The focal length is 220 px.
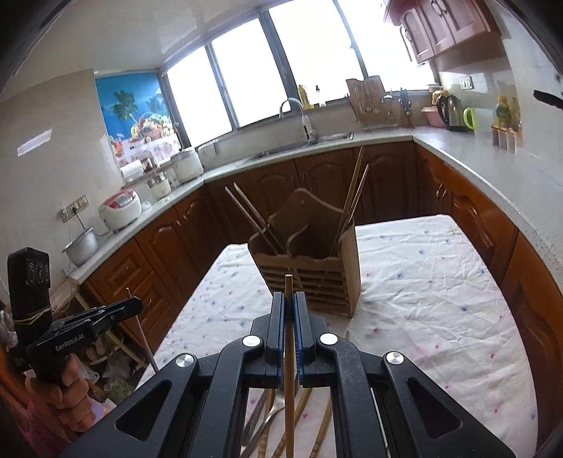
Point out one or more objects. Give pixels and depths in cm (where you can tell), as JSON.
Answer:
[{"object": "fork", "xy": [271, 412], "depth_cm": 21.1}, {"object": "light wooden chopstick", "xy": [289, 370]}]

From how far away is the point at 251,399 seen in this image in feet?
0.771

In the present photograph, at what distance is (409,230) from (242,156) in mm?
1772

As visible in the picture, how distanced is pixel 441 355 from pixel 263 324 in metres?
0.261

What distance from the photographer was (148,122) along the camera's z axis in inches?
63.31

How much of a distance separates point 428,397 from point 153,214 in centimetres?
134.2

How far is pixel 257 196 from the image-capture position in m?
1.437

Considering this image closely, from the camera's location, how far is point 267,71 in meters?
1.504

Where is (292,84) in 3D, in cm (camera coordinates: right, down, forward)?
(5.9, -135.5, 151.3)

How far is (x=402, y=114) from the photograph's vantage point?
3.728ft

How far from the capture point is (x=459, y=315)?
0.228m

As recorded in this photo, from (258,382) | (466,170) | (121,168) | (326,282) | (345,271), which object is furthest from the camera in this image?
(121,168)

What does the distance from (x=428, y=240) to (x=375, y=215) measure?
935 mm

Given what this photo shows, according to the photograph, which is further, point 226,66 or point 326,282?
point 226,66

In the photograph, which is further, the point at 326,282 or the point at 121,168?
the point at 121,168

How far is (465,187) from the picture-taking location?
0.445 meters

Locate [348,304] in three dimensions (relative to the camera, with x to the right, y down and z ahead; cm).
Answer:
(9.1, 9.1, 29.6)

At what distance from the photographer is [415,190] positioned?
1.089 meters
